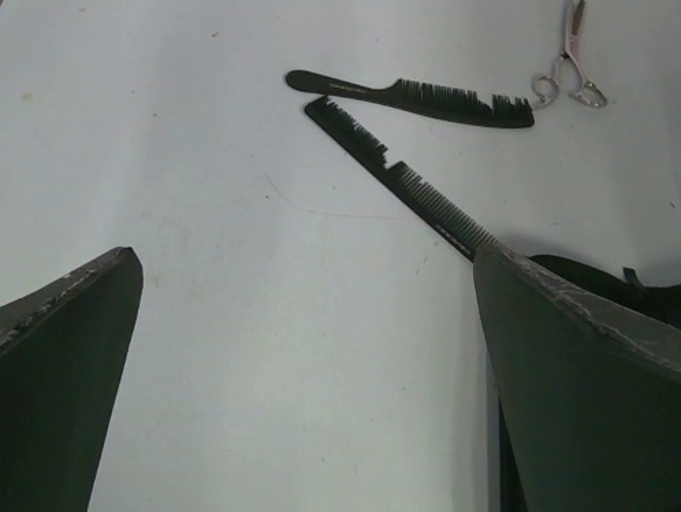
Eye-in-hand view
the scissors located at [587, 95] range from camera:
0.513 meters
the handle located at [305, 81] ahead of fingertips along the gripper's axis:
0.285 meters
left or right from the fingertips to the scissors located at [587, 95]:
right
the black comb located at [442, 101] axial distance ahead of gripper:
0.281 meters
lateral move to align with the black comb located at [442, 101]:
right by 0.109 meters
